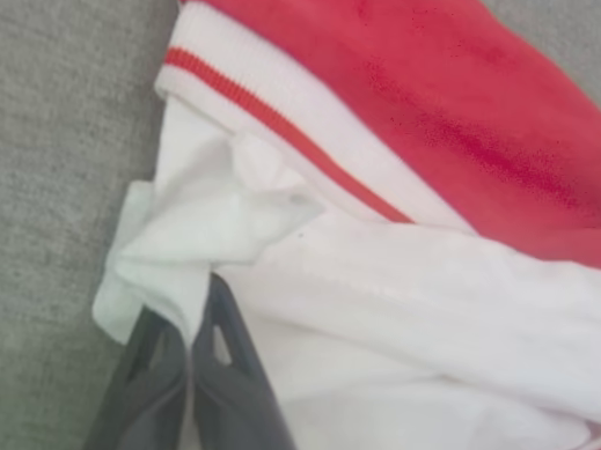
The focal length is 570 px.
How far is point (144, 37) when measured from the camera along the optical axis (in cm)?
12.2

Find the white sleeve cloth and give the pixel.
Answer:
[220,234]

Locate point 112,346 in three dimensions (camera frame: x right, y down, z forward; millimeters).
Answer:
(-38, 25, 111)

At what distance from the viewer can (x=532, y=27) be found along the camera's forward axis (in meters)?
0.201

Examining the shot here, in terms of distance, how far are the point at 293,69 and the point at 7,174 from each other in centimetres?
6.7

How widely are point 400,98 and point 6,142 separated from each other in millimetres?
94

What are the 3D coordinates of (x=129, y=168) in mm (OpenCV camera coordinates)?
(-36, -12, 116)

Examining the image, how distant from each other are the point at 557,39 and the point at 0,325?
19.7cm

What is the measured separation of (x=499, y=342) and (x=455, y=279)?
0.064ft

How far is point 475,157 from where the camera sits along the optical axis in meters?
0.166

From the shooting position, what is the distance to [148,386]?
0.245 ft

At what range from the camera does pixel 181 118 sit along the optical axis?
0.118m

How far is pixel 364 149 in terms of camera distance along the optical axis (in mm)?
144

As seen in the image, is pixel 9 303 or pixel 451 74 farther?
pixel 451 74

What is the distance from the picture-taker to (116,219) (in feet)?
0.373

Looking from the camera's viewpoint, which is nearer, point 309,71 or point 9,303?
point 9,303

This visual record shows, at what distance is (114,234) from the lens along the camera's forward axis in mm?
113

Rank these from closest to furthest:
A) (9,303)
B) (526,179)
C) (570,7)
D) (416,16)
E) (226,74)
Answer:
(9,303) < (226,74) < (416,16) < (526,179) < (570,7)
